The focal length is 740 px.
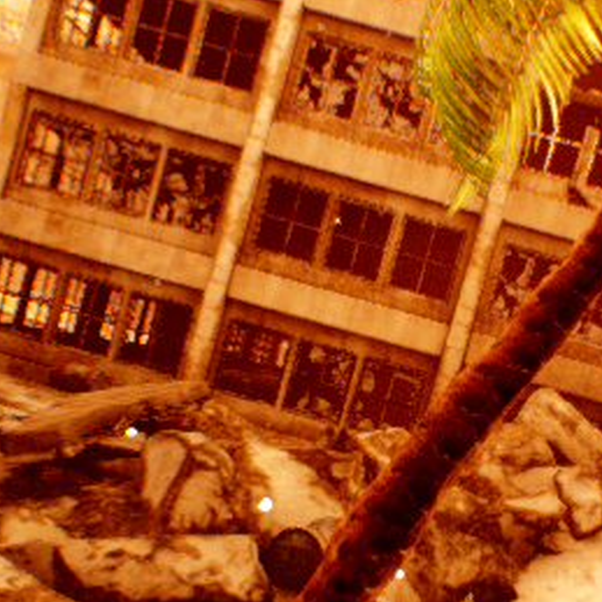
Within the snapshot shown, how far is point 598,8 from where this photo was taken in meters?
5.68

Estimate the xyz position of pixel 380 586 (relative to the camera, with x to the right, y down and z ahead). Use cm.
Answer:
(35, 126, 312)

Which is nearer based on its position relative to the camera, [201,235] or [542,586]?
[542,586]

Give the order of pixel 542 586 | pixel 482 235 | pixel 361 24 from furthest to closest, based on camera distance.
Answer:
1. pixel 361 24
2. pixel 482 235
3. pixel 542 586

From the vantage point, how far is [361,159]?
15.8 metres

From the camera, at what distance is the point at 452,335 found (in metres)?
14.9

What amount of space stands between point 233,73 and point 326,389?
9278 millimetres

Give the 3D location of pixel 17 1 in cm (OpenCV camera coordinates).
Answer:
(-2469, -2647, 8048)

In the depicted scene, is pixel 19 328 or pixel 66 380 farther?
pixel 19 328

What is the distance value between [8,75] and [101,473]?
66178 mm

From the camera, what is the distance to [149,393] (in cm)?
1099

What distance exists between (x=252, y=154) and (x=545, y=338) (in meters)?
13.2

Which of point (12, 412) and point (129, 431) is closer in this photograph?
point (12, 412)

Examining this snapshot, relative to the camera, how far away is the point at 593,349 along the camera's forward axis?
47.3 feet

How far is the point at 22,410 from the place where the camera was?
1297 centimetres

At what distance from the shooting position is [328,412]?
75.4 feet

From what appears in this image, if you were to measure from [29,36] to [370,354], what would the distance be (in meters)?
9.45

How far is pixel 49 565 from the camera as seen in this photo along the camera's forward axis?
544 cm

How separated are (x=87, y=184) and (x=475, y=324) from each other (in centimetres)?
849

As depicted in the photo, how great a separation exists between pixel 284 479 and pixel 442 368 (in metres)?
7.37

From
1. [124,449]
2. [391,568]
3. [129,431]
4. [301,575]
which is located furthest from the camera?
[129,431]

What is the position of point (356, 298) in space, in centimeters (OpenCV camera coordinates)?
(125, 3, 1558)

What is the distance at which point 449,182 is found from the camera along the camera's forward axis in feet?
50.3
